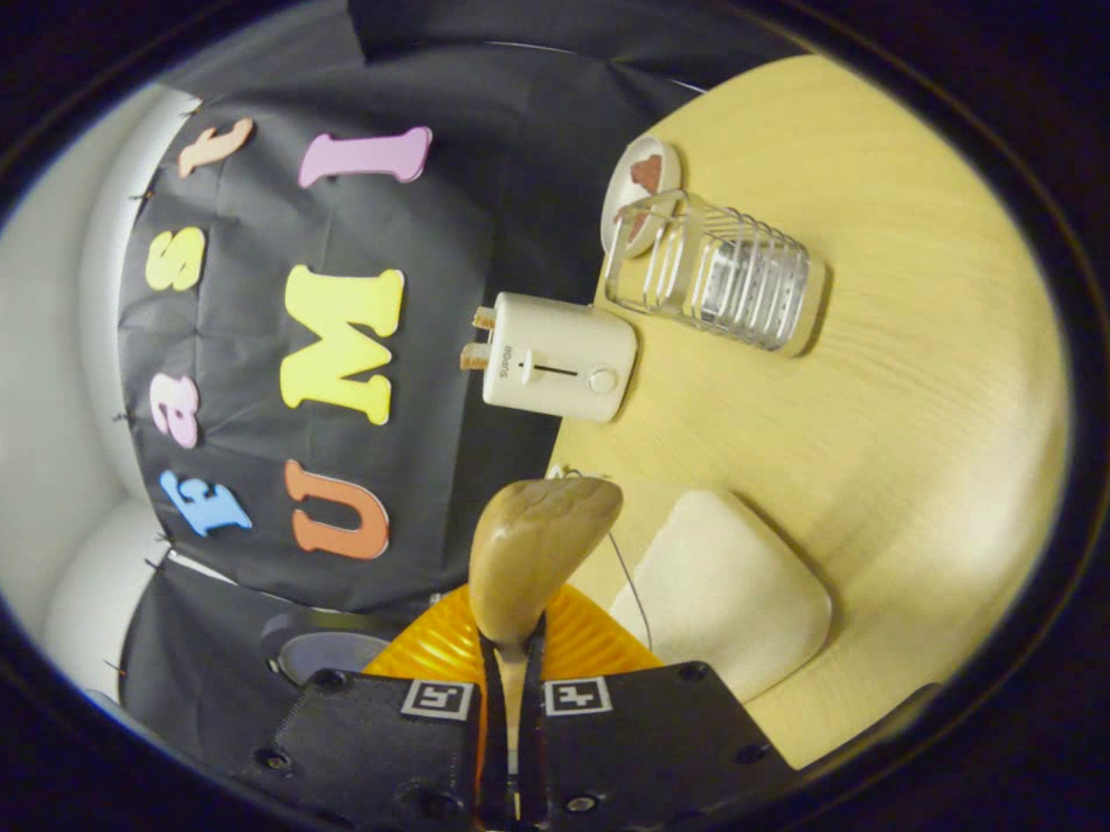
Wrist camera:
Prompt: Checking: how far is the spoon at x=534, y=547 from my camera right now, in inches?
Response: 3.5 in

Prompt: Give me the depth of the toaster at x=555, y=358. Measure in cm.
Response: 38.3 cm

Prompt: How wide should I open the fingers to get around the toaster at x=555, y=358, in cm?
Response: 16.2 cm

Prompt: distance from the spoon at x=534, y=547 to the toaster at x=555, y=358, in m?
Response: 0.319 m

